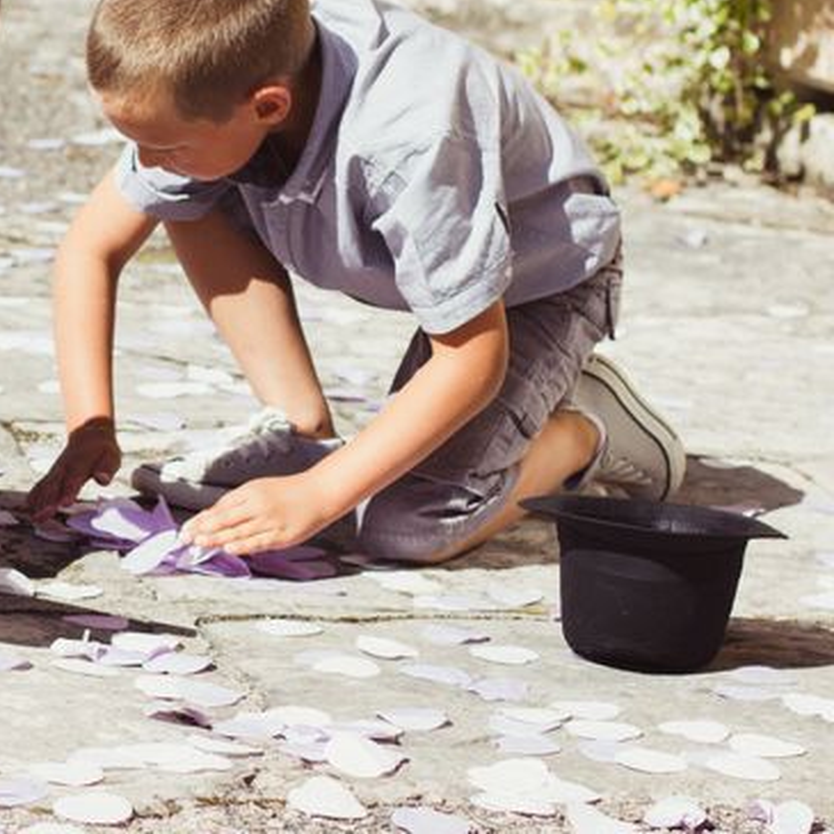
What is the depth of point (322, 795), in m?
4.567
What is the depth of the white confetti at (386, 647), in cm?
558.7
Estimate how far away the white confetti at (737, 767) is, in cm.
488.6
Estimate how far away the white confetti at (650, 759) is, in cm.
489.0
